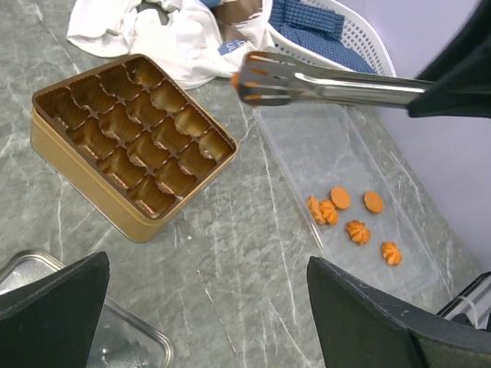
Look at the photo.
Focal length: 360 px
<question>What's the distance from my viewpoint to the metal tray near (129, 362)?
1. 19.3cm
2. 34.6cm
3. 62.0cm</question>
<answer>2. 34.6cm</answer>
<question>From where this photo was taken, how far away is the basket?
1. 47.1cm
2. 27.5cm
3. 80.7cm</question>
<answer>3. 80.7cm</answer>
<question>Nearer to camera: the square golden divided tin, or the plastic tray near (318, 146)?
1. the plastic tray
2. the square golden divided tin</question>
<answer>2. the square golden divided tin</answer>
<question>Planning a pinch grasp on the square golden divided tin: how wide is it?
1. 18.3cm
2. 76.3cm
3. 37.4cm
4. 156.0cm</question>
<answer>1. 18.3cm</answer>
